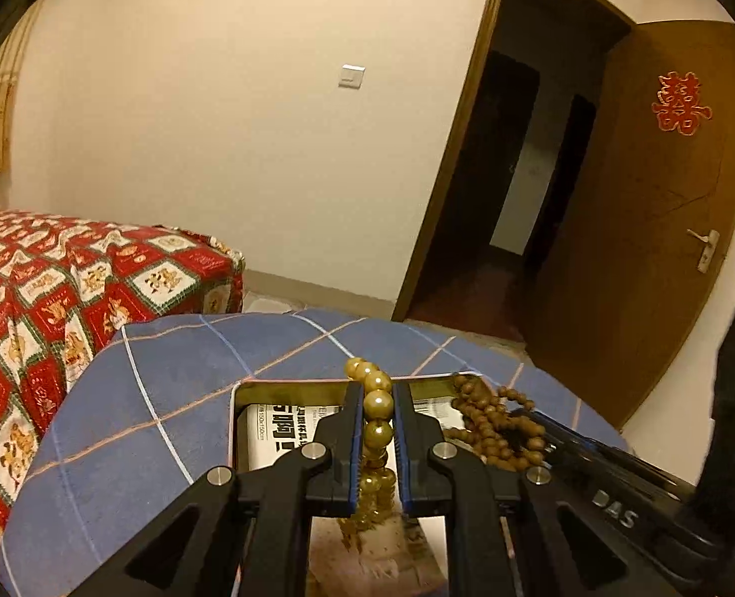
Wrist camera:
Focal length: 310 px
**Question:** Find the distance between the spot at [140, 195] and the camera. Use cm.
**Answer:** 117.0 centimetres

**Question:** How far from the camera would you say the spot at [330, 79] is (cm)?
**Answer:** 99.1 centimetres

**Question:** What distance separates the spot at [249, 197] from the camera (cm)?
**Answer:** 122.3 centimetres

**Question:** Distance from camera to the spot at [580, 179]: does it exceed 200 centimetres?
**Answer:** No

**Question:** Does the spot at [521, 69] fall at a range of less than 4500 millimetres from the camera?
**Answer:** Yes

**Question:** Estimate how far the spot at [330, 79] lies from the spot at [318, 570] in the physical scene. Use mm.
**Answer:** 1349 millimetres

